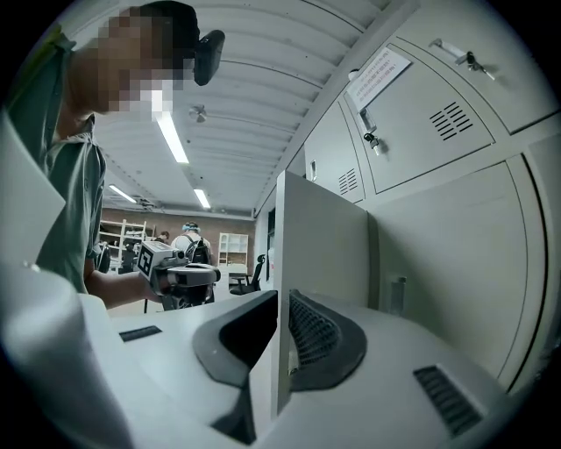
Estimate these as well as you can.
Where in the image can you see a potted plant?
not in the image
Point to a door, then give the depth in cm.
(320, 238), 16.1 centimeters
